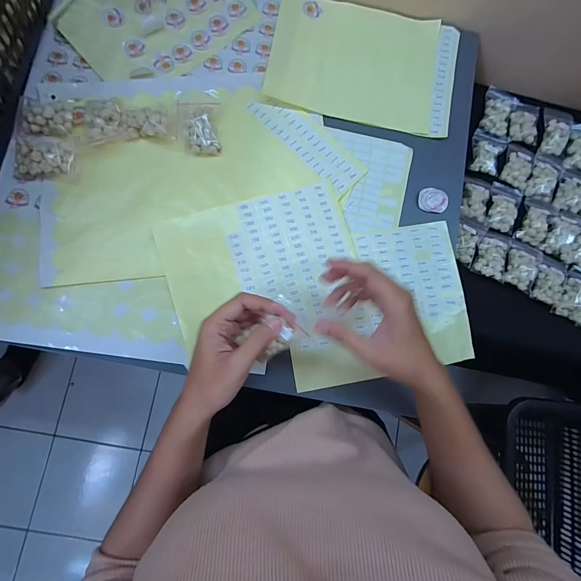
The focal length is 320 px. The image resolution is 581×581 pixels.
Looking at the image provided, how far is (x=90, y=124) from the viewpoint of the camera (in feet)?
1.170

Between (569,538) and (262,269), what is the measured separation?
980 mm

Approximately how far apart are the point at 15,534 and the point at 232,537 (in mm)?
1413

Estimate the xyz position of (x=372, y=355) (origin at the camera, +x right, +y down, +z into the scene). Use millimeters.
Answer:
(69, 55, 271)

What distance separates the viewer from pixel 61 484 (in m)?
1.179

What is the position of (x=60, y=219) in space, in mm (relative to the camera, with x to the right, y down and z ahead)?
(-251, -77, 350)

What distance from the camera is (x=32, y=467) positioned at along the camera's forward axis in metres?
1.127

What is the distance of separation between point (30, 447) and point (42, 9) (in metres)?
1.319

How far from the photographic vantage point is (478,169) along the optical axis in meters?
0.463

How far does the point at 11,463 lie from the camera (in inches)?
44.11

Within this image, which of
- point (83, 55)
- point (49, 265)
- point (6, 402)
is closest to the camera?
point (49, 265)

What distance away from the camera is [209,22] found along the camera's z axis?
40.4 centimetres

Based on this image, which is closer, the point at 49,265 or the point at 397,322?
the point at 397,322

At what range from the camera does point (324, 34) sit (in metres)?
0.411

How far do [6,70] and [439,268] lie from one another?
20.32 inches

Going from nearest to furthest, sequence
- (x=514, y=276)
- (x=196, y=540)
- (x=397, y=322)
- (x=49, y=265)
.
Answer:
(x=196, y=540)
(x=397, y=322)
(x=49, y=265)
(x=514, y=276)

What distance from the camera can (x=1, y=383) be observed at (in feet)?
3.452

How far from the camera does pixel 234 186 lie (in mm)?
371

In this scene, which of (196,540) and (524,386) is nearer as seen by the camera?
(196,540)

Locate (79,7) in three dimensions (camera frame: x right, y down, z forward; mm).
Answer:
(-258, -345, 394)

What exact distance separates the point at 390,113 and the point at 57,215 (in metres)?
0.407

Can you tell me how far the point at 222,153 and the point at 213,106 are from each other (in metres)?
0.055

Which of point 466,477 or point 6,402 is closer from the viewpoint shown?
point 466,477
